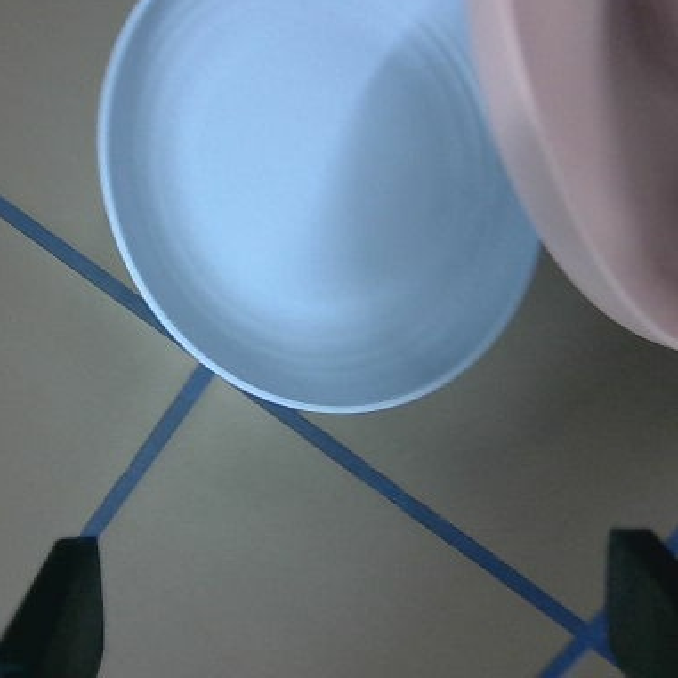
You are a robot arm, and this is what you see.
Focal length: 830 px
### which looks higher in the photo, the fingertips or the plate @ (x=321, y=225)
the plate @ (x=321, y=225)

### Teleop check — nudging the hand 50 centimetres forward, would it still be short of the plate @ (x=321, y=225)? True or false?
false

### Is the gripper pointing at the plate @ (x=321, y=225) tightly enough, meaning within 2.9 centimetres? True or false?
false

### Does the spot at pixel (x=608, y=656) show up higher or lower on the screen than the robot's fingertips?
lower

